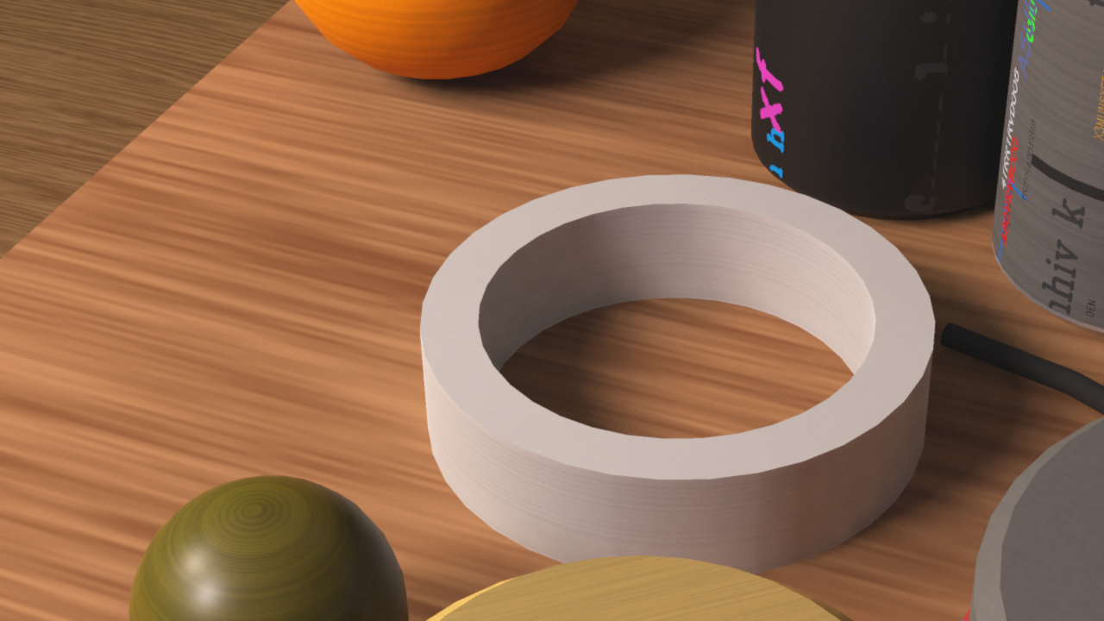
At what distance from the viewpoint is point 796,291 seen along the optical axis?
0.435 m

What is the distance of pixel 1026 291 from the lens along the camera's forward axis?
439mm

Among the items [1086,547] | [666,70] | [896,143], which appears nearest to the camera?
[1086,547]

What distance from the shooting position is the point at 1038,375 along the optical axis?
419 mm

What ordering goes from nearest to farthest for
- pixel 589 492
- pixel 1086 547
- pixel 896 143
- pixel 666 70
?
pixel 1086 547 → pixel 589 492 → pixel 896 143 → pixel 666 70

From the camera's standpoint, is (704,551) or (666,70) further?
(666,70)

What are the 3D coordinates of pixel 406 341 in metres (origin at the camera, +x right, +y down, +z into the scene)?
(-0.030, 0.007, 0.440)

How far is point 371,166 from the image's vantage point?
495 millimetres

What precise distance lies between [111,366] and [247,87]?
0.375 ft

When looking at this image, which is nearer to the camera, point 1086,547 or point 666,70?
point 1086,547

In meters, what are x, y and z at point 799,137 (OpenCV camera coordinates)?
(0.055, -0.038, 0.466)

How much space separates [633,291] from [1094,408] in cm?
9.8

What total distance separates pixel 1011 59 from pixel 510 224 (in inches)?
4.47

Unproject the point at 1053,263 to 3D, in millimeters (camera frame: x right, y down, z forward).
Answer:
(102, -10, 428)

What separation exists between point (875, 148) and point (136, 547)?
0.179 meters

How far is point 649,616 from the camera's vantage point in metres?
0.183

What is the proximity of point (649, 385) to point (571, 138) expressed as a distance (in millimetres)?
97

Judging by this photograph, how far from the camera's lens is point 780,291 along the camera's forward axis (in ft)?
1.439

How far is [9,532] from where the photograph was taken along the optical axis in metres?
0.395

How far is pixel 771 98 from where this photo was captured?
470 mm

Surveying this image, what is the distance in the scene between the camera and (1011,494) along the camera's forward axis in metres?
0.191

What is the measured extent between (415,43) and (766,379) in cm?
12.7
